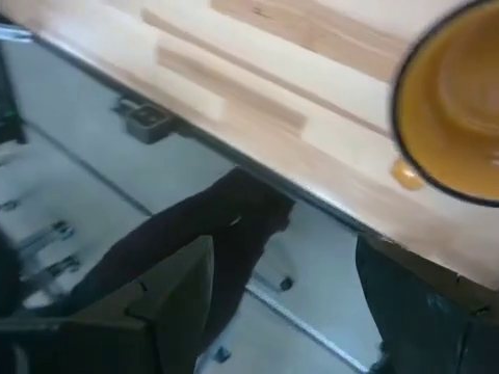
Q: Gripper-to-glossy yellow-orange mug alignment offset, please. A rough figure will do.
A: Adjust 16 cm to the right and 3 cm up.
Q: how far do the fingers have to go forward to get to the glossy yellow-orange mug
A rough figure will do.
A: Still 16 cm.
